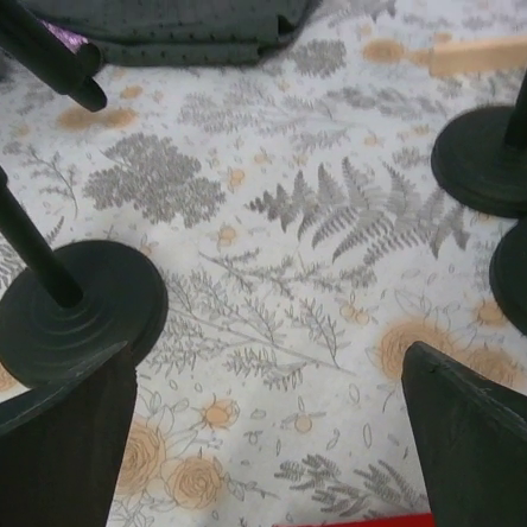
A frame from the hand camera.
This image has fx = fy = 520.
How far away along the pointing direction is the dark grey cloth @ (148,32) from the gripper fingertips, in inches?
approximately 16.6 in
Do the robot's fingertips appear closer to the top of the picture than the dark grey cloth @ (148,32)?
no
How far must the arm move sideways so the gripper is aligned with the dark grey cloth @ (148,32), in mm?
117 mm to the left
